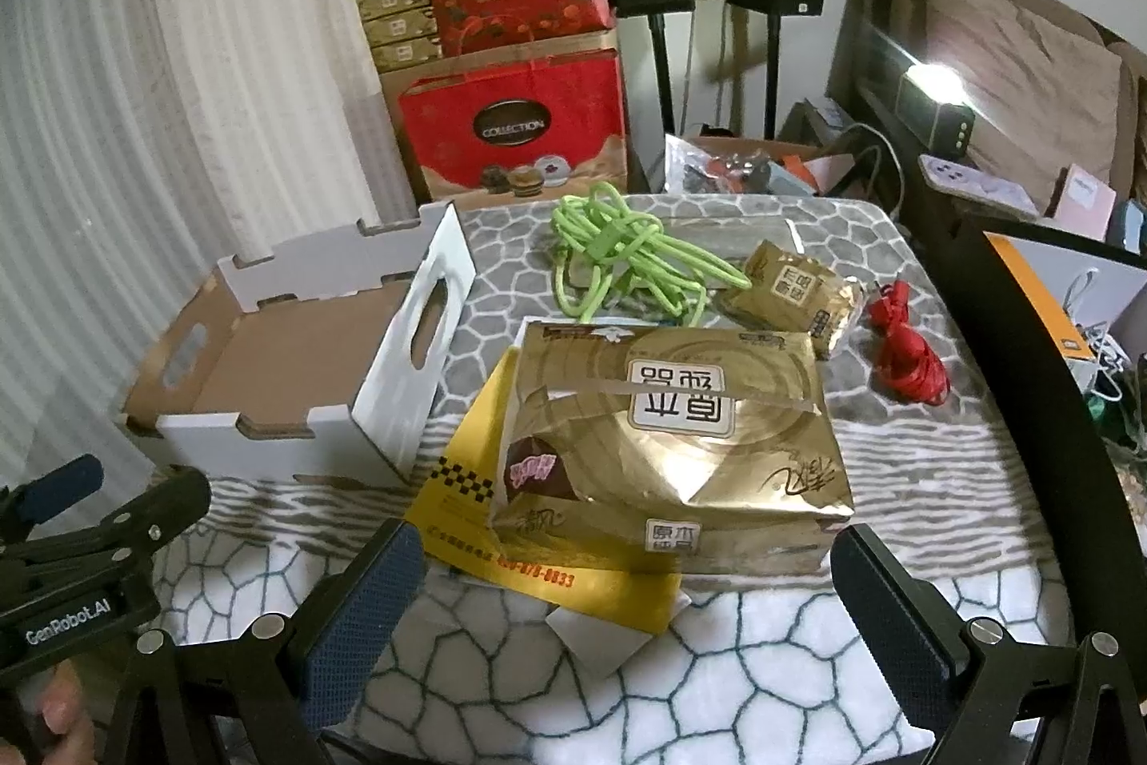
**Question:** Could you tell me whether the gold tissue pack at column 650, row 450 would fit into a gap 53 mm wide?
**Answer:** No

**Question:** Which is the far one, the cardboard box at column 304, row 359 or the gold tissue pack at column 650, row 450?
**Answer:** cardboard box

